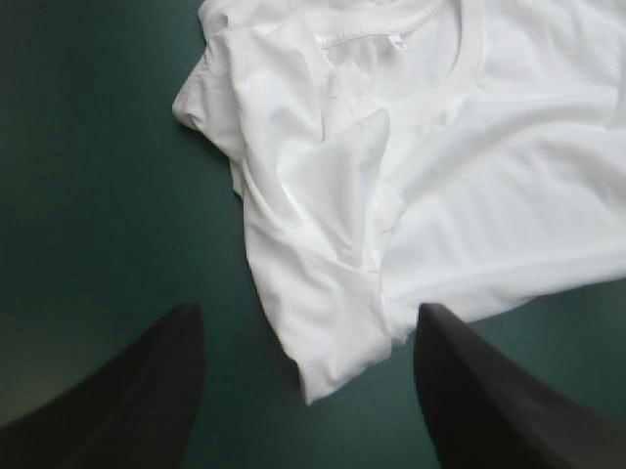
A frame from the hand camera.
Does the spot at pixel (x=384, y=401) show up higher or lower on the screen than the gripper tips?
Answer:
lower
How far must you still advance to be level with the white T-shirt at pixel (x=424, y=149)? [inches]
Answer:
10.9
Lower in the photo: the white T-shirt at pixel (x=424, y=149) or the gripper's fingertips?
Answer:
the gripper's fingertips
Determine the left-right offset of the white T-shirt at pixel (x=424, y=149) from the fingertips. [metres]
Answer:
0.093 to the right
